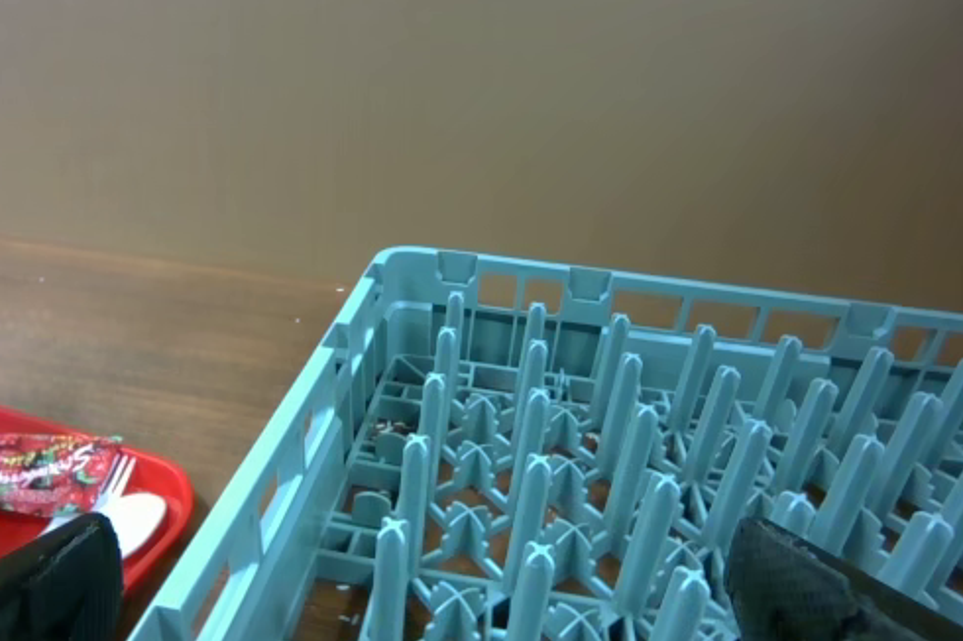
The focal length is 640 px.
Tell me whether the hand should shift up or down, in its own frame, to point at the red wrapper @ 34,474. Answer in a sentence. It's down in the gripper's frame.
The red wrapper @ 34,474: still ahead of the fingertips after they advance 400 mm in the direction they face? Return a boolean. False
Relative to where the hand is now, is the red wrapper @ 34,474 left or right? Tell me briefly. Left for the red wrapper @ 34,474.
